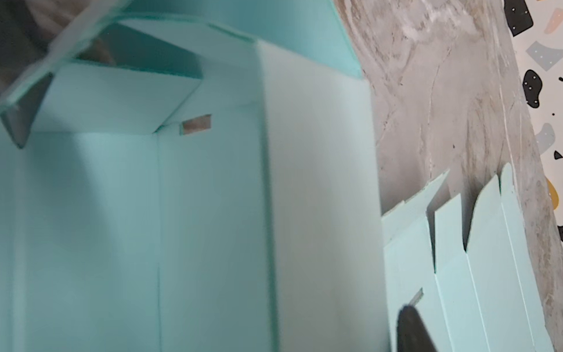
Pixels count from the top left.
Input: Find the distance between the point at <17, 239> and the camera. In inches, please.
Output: 5.4 inches
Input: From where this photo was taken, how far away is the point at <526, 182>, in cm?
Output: 41.5 centimetres
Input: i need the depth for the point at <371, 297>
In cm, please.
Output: 7.4 centimetres
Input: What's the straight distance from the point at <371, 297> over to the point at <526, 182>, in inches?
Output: 17.0 inches
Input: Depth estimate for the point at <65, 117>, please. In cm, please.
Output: 13.4 centimetres
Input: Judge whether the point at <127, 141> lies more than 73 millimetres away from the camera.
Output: yes
